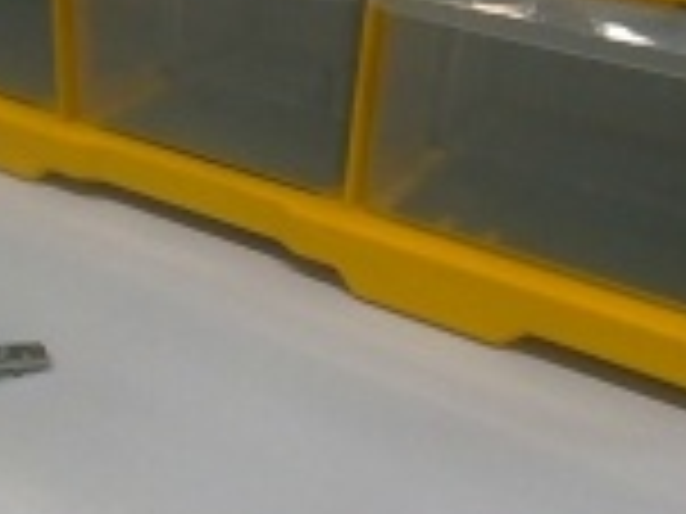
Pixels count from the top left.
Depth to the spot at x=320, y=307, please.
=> I'd say 12.5 in.
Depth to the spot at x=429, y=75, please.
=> I'd say 11.6 in.
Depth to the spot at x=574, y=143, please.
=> I'd say 11.1 in.
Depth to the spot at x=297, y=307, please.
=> I'd say 12.5 in.
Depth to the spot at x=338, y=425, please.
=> I'd say 10.5 in.
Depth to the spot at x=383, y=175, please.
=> I'd say 12.4 in.
